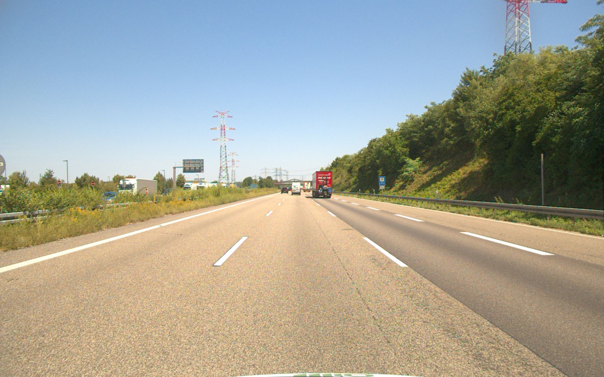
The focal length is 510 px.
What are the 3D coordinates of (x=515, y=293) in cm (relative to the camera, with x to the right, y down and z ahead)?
(302, 150, 738)

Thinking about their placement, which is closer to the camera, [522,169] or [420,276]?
[420,276]

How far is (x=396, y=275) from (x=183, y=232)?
32.2 feet

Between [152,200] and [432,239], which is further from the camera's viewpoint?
[152,200]

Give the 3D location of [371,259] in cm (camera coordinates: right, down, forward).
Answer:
(138, 152, 1087)

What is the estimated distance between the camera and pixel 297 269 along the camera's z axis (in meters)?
9.47

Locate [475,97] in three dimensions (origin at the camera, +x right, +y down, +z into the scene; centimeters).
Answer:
(1415, -708, 4272)

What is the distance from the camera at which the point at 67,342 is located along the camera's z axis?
16.5 ft

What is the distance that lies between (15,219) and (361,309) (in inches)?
491

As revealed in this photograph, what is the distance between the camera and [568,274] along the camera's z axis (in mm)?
8921

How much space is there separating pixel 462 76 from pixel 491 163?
18.5 metres

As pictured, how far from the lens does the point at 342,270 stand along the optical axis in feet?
31.8

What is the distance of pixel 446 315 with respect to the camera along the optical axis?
6130 mm

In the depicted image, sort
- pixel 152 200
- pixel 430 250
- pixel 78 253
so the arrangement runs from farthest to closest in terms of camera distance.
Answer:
pixel 152 200 → pixel 430 250 → pixel 78 253

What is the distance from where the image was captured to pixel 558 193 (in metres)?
28.6

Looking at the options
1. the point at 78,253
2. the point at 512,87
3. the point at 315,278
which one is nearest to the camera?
the point at 315,278

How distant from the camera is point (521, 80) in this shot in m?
42.0

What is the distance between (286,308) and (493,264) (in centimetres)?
562

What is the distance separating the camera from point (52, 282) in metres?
8.12

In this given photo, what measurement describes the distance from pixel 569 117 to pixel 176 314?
85.2 feet

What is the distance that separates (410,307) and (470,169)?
4704cm

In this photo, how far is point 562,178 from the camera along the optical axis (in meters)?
29.0

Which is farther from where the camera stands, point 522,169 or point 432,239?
point 522,169
